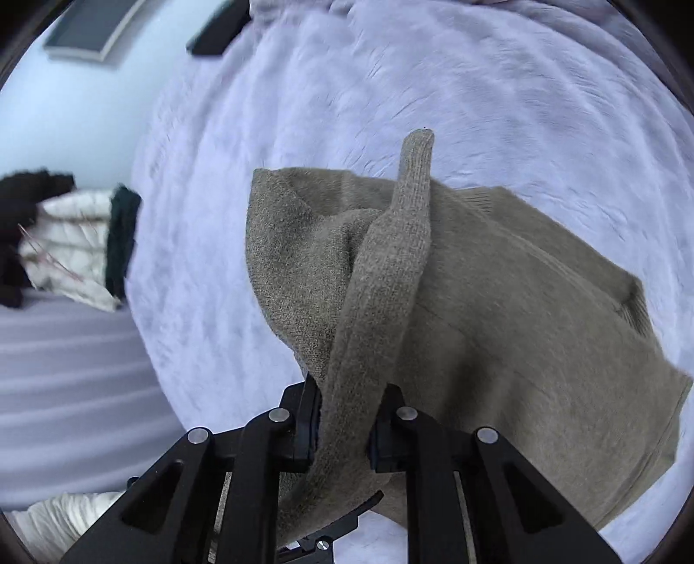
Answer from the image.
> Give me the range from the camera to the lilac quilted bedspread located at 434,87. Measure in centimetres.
The depth is 16.2 cm.
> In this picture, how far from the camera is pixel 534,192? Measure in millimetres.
137 mm, roughly.
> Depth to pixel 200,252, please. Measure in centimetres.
Approximately 32.6 cm.
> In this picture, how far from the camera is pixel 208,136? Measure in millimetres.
It's 318 mm away.
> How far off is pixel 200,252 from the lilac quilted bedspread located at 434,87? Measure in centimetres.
It's about 33.7 cm.
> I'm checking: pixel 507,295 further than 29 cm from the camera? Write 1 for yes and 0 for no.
0
